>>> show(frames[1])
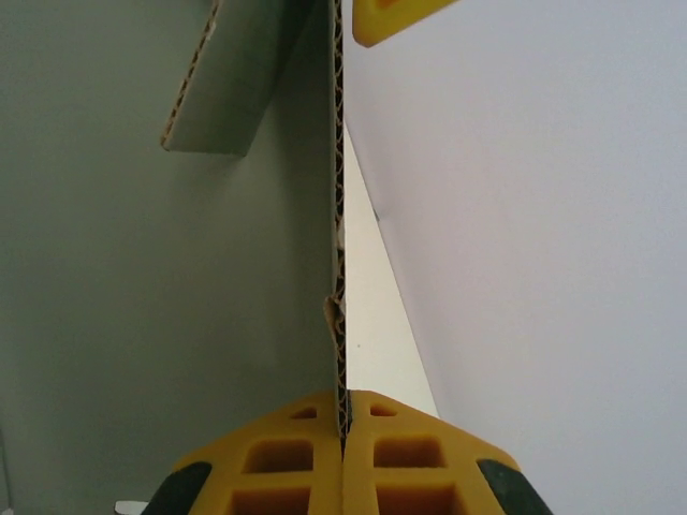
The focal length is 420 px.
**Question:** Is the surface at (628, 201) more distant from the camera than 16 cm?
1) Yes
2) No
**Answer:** 1) Yes

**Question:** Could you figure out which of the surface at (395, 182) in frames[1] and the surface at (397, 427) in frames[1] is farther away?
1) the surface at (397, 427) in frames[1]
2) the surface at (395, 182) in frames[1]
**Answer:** 2) the surface at (395, 182) in frames[1]

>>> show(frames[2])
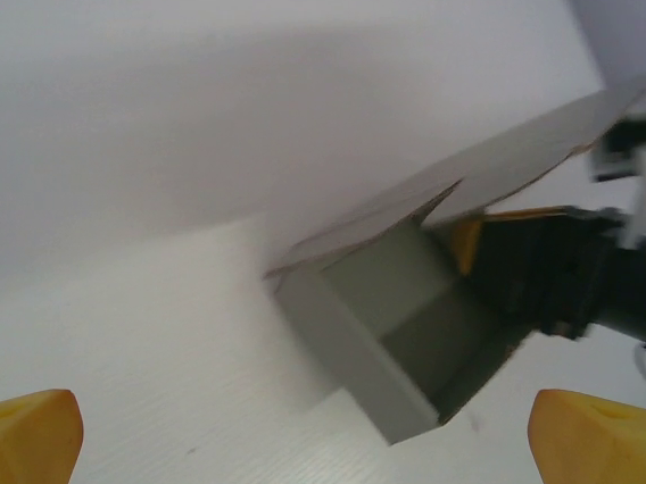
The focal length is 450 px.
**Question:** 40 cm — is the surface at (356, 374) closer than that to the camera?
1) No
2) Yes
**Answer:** 2) Yes

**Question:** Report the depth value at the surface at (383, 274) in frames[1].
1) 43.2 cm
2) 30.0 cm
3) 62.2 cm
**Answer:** 1) 43.2 cm

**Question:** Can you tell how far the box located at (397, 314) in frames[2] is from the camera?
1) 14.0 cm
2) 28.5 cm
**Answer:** 2) 28.5 cm

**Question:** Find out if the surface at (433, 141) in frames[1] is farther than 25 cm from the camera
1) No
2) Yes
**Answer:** 2) Yes

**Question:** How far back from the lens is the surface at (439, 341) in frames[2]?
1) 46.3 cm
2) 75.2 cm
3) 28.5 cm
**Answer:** 3) 28.5 cm

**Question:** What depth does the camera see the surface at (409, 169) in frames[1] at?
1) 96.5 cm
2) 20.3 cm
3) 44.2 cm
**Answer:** 3) 44.2 cm

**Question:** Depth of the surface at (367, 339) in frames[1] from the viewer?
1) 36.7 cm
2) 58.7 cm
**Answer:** 1) 36.7 cm

